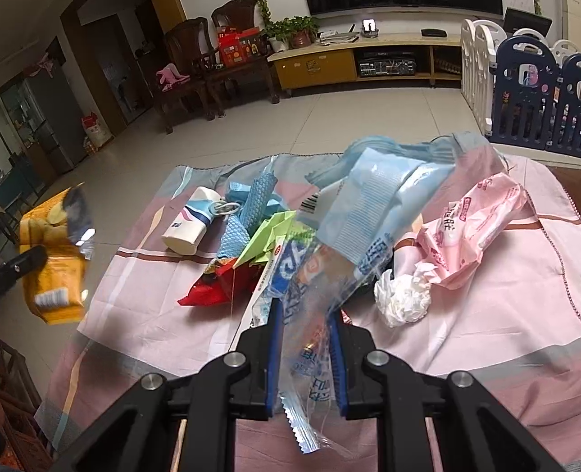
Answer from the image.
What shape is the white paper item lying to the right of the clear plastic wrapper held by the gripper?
It is a crumpled, roughly round ball.
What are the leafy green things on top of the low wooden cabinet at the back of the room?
They are potted plants.
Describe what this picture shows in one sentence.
A black robotic gripper holds a clear and blue plastic wrapper above a pile of crumpled packaging on a pink and grey cloth, with chairs and a wooden cabinet in the room behind.
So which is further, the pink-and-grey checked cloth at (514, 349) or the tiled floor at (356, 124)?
tiled floor
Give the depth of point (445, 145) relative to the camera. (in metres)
0.357
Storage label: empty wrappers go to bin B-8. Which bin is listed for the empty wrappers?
Bin B-8
